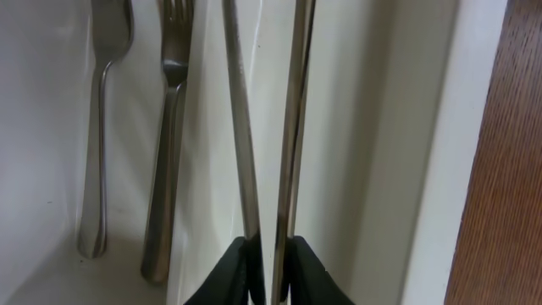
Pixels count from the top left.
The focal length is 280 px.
pointing line of jaws within 1 cm of the slim metal handle at (291,127) Answer: nope
How far does the arm still need to advance before the fingertips are even with the slim metal handle at (291,127)? Answer: 7.5 cm
